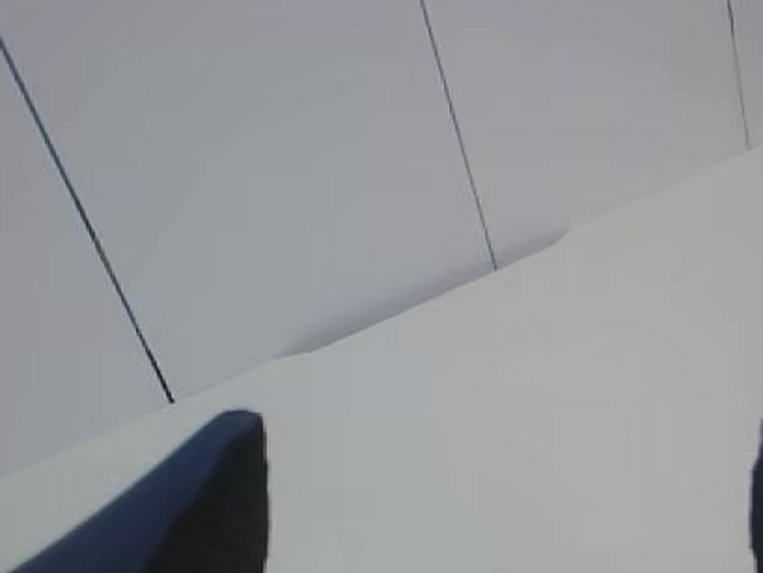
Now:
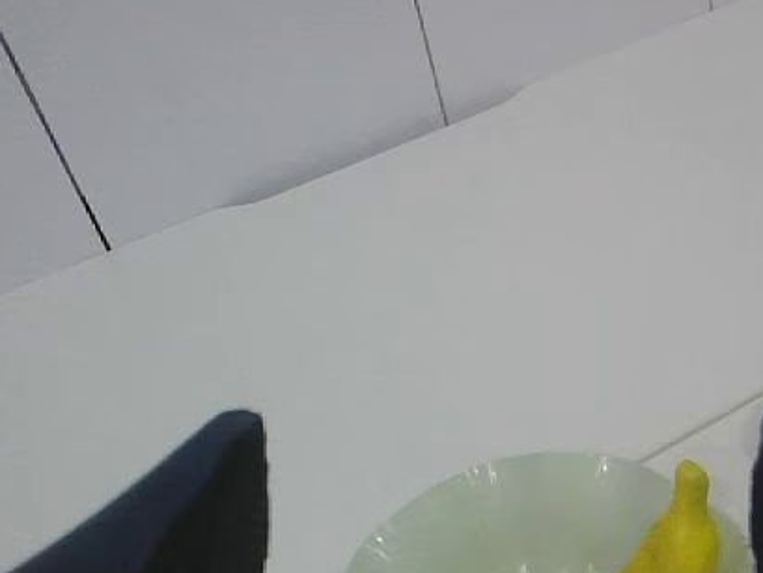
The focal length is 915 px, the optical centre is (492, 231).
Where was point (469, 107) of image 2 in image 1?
[517, 250]
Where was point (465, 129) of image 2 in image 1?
[514, 273]
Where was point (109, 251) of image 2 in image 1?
[172, 403]
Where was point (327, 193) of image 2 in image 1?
[381, 340]
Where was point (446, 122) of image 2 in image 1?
[495, 266]
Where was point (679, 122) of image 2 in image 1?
[725, 265]
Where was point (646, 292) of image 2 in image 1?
[703, 445]
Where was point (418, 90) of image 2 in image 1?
[468, 236]
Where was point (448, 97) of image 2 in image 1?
[497, 242]
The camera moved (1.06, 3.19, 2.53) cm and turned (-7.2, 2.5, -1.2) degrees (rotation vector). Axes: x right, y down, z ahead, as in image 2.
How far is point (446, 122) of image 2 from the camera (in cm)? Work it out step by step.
Match in image 1: (495, 266)
Lens distortion: small
Without the rotation = (495, 266) rotated by (7.2, -2.5, 1.2) degrees = (455, 150)
Disparity in y = 150 - 122 = 28 px
Pixels from centre = 150 - 231 = -81 px
Depth = (focal length * move down - pixels from centre * move ahead) / disparity = (915 * 3.19 - (-81) * 2.53) / 28 = (2918.85 - (-204.93)) / 28 = 3123.78 / 28 = 111.6 cm
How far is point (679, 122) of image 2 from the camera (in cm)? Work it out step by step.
Match in image 1: (725, 265)
Lens distortion: small
Without the rotation = (725, 265) rotated by (7.2, -2.5, 1.2) degrees = (684, 154)
Disparity in y = 154 - 122 = 32 px
Pixels from centre = 154 - 231 = -77 px
Depth = (focal length * move down - pixels from centre * move ahead) / disparity = (915 * 3.19 - (-77) * 2.53) / 32 = (2918.85 - (-194.81)) / 32 = 3113.66 / 32 = 97.3 cm
